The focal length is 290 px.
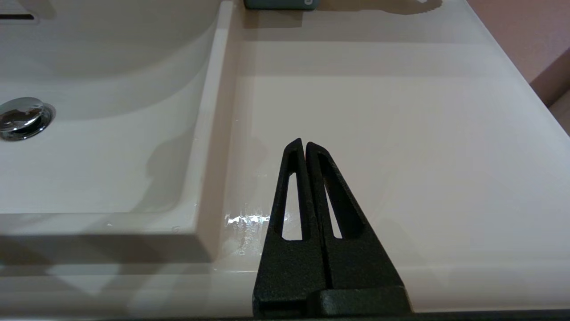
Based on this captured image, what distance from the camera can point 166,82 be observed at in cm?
39.7

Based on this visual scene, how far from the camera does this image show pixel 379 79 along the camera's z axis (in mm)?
355

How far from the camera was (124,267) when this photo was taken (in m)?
0.230

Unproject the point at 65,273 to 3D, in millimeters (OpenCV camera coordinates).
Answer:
(-176, 89, 227)

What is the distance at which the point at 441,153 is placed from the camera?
11.52 inches

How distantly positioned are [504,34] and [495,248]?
50.0 cm

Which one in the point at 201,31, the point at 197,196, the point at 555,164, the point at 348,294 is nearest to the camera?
the point at 348,294

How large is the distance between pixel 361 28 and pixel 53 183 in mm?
449

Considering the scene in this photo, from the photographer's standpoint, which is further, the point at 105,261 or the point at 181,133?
the point at 181,133

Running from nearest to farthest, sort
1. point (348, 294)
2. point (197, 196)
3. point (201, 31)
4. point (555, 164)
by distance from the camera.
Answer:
point (348, 294) → point (197, 196) → point (555, 164) → point (201, 31)

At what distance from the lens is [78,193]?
0.317 meters

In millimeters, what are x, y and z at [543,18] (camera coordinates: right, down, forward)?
(472, -263, 519)

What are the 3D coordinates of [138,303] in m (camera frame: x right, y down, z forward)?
(-0.110, 0.106, 0.213)

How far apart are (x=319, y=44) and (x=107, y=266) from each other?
35.2 centimetres

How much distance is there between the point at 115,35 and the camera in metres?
0.396

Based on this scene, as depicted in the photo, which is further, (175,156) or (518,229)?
(175,156)

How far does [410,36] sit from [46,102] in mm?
538

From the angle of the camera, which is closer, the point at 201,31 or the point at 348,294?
the point at 348,294

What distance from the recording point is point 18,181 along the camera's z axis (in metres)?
0.335

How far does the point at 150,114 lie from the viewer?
37.7cm

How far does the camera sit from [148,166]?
12.75 inches

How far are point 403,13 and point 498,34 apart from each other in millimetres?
246

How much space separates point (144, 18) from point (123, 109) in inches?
4.98
